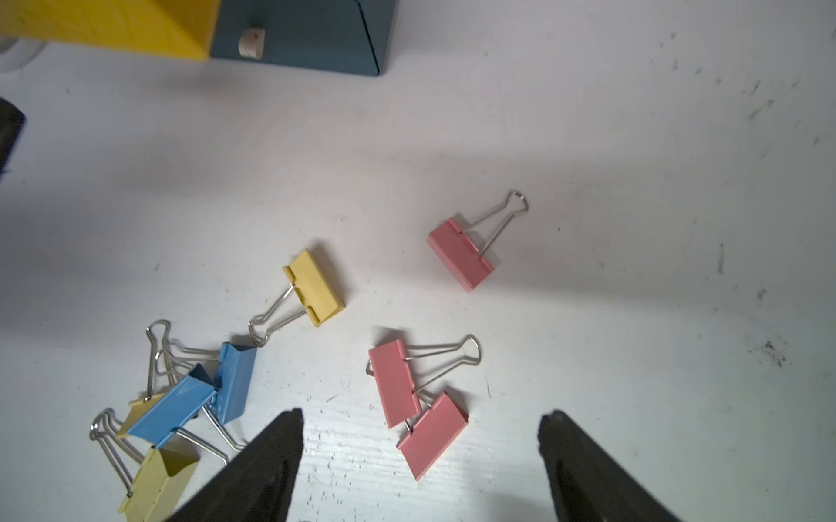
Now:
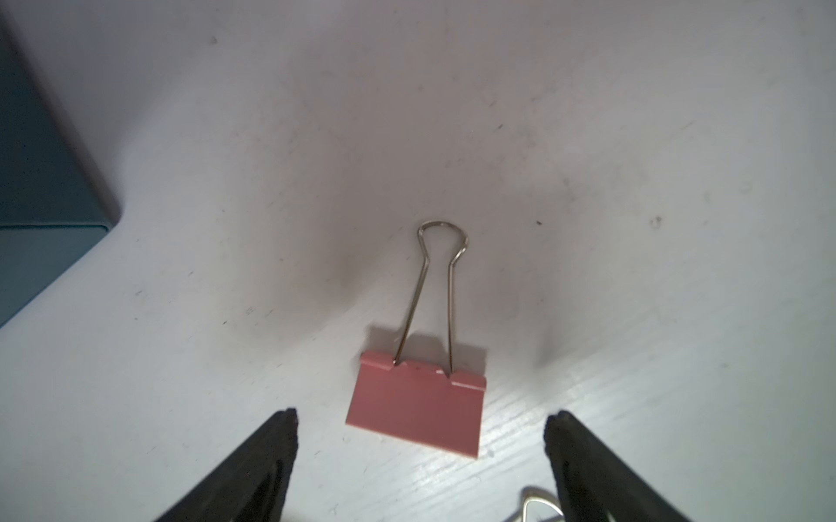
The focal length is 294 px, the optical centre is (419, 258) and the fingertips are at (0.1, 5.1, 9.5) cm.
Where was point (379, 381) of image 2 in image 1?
[449, 234]
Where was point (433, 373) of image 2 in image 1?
[474, 248]
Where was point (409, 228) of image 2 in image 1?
[507, 189]
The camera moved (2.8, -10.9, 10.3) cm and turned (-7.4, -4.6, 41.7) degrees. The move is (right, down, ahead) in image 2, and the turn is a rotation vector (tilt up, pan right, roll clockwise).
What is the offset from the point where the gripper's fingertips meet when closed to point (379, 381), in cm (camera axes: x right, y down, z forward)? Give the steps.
Same point in image 1: (449, 234)
Lens distortion: small
Without the rotation = (449, 234) rotated by (7.4, 4.6, -41.7) degrees = (434, 175)
Parallax in y = 175 − 381 = -206 px
Pixels from centre = 175 − 258 = -83 px
Depth = (focal length × move down − pixels from centre × move ahead) ÷ parallax = (294 × (-10.9) − (-83) × 10.3) ÷ (-206) = (-3204.6 − (-854.9)) ÷ (-206) = -2349.7 ÷ (-206) = 11.4 cm
Right of the camera ≈ -1.6 cm
Down from the camera ≈ 4.5 cm
From the fingertips = (right, down, depth) − fingertips = (-1.6, 4.5, 11.4) − (0.1, 5.1, 9.5) = (-1.7, -0.6, 1.9) cm
Would closing now pinch that exact spot? no
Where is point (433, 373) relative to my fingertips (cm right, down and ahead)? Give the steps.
Same point in image 1: (474, 248)
Lens distortion: small
Without the rotation = (474, 248) rotated by (7.4, 4.6, -41.7) degrees = (463, 168)
Parallax in y = 168 − 373 = -205 px
Pixels from centre = 168 − 258 = -90 px
Depth = (focal length × move down − pixels from centre × move ahead) ÷ parallax = (294 × (-10.9) − (-90) × 10.3) ÷ (-205) = (-3204.6 − (-927)) ÷ (-205) = -2277.6 ÷ (-205) = 11.1 cm
Right of the camera ≈ 0.5 cm
Down from the camera ≈ 4.1 cm
From the fingertips = (right, down, depth) − fingertips = (0.5, 4.1, 11.1) − (0.1, 5.1, 9.5) = (0.4, -1.0, 1.6) cm
Would closing now pinch that exact spot? no
